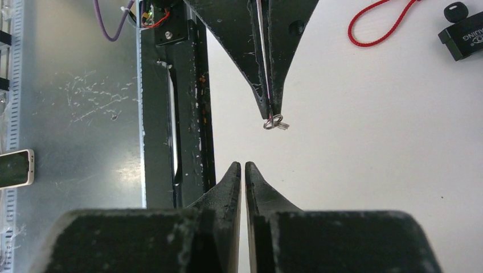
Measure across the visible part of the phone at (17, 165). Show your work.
Actual size: about 7.9 cm
Opposite edges: (17, 151), (17, 186)
Size in pixels = 186 - 151 = 35 px
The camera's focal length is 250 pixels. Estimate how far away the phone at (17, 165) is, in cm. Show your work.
Distance from the camera = focal length * actual size / size in pixels = 250 * 7.9 / 35 = 56.4 cm
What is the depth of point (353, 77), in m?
0.39
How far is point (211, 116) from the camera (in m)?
0.46
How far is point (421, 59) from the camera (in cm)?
36.4
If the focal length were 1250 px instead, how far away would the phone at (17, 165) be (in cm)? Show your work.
Distance from the camera = focal length * actual size / size in pixels = 1250 * 7.9 / 35 = 282.1 cm
